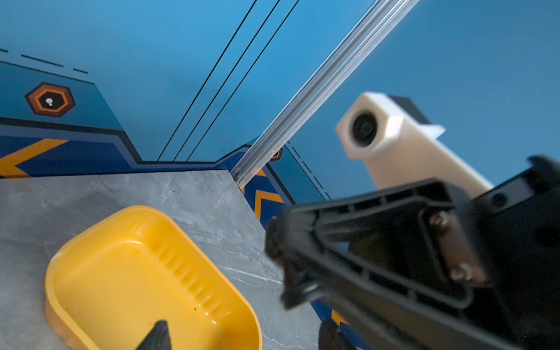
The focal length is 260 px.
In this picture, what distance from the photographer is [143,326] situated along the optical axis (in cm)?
28.7

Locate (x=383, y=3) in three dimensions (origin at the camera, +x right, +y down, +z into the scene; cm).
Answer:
(18.9, -30.1, 52.9)

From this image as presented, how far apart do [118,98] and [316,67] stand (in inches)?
15.92

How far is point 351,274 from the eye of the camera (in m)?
0.091

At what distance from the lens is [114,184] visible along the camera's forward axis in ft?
1.262

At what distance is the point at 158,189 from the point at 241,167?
10.76 inches

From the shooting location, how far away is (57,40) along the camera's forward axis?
23.1cm

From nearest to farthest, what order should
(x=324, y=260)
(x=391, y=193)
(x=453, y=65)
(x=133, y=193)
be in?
(x=324, y=260) → (x=391, y=193) → (x=133, y=193) → (x=453, y=65)

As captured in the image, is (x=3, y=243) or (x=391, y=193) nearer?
(x=391, y=193)

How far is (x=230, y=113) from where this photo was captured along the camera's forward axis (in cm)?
50.5

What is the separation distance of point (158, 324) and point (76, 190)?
0.353 metres

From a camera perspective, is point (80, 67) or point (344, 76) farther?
point (344, 76)

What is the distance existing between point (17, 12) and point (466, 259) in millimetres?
349

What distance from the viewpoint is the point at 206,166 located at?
600 millimetres

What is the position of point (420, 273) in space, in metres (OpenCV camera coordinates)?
(0.055, 0.037, 0.109)

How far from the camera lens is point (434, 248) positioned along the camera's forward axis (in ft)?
0.362

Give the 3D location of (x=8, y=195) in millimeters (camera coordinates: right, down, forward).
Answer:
(-325, 23, 266)

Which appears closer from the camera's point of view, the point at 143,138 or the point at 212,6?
the point at 212,6

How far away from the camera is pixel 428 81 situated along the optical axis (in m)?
0.527

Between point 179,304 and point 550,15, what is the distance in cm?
68.1

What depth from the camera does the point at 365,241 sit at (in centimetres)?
13.4

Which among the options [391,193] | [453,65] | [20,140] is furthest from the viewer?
[453,65]

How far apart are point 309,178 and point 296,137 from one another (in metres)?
0.100
